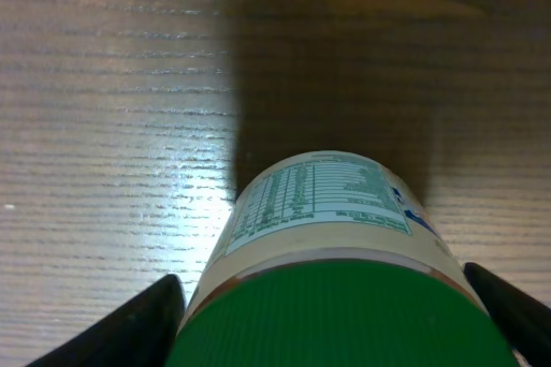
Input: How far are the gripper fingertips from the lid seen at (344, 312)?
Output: 0.04 m, roughly.
